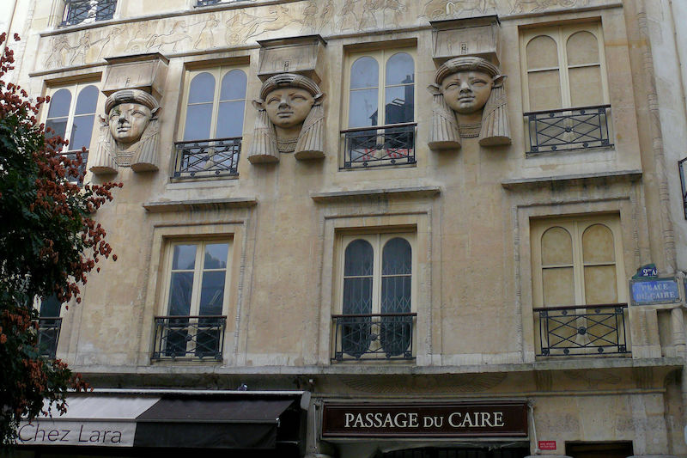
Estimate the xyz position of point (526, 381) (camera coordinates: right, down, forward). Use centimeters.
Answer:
(237, 196, 1099)

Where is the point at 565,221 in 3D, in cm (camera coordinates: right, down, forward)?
(309, -11, 1187)

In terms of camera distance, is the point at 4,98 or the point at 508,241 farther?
the point at 508,241

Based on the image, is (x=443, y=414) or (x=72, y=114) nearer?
(x=443, y=414)

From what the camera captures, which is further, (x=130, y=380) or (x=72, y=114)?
(x=72, y=114)

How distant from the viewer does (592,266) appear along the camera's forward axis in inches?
456

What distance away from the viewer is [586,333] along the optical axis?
11.2 meters

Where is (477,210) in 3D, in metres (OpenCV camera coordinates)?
(1.91, -0.26, 12.08)

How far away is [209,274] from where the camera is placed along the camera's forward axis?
42.8 ft

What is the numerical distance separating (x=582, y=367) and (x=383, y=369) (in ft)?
8.41

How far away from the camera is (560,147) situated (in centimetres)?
1214

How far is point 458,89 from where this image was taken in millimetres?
12484

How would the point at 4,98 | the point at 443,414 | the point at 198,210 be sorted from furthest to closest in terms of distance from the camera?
the point at 198,210, the point at 443,414, the point at 4,98

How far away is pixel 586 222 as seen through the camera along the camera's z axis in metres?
11.8

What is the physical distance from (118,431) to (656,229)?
7655mm

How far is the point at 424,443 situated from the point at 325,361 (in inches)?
69.1

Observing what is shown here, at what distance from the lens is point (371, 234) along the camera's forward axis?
1259 cm

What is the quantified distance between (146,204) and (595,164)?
6.79m

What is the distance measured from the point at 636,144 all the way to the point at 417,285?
11.8 ft

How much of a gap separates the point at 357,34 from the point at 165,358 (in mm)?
5891

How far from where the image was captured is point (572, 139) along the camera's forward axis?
12133 millimetres

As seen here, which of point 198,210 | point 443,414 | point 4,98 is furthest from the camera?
point 198,210

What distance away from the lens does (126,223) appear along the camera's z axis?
1349 centimetres
